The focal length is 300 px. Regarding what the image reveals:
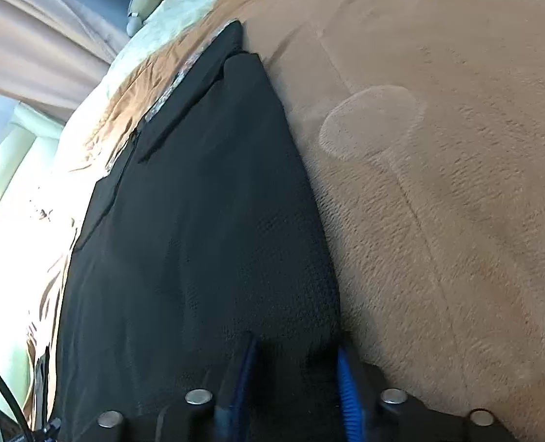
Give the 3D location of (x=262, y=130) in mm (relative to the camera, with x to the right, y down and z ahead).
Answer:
(-8, -67, 218)

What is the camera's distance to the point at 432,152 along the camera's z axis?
5.20 inches

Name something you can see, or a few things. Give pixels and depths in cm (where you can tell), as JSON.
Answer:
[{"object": "garment", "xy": [201, 238]}, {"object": "blanket", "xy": [517, 227], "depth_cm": 9.1}]

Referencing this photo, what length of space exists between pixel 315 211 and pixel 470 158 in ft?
0.27

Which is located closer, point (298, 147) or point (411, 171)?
point (411, 171)

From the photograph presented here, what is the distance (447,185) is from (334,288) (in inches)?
2.73

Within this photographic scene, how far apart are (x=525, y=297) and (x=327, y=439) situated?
9.5 cm

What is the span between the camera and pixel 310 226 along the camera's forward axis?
0.15 m

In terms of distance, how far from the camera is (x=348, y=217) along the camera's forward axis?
0.14 metres

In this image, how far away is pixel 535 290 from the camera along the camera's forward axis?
0.269 feet

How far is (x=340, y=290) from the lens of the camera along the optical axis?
0.13 metres

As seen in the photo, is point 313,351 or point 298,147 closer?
point 313,351

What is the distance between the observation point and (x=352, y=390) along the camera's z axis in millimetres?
78

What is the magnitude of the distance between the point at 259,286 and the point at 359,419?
3.62 inches

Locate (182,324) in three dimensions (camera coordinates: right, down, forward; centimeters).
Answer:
(-5.8, 6.3, 18.0)

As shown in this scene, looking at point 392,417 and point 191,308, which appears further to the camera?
point 191,308

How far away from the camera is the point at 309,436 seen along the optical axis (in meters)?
0.10

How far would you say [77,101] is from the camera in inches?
53.60
